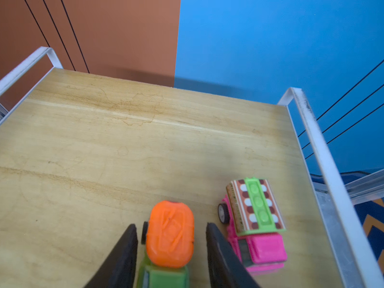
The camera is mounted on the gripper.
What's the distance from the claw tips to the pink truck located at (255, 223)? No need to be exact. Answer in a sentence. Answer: Right now, the pink truck located at (255, 223) is 5 cm from the gripper tips.
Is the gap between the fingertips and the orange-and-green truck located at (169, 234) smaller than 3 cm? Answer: yep
